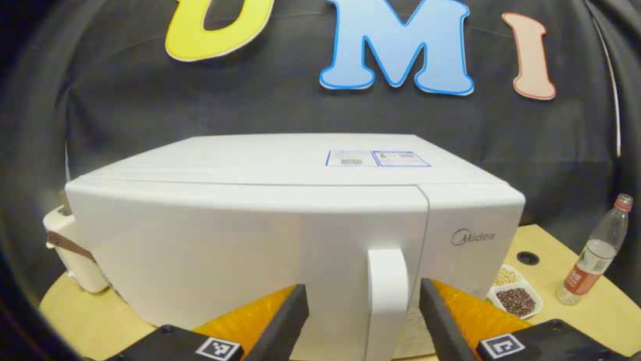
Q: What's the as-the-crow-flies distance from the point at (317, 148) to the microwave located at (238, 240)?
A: 15.9 centimetres
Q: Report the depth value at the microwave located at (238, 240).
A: 14.6 centimetres
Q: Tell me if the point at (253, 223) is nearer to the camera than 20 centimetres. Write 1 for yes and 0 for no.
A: 1
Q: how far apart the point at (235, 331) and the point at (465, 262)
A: 14.8 centimetres
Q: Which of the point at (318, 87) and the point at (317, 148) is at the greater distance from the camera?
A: the point at (318, 87)
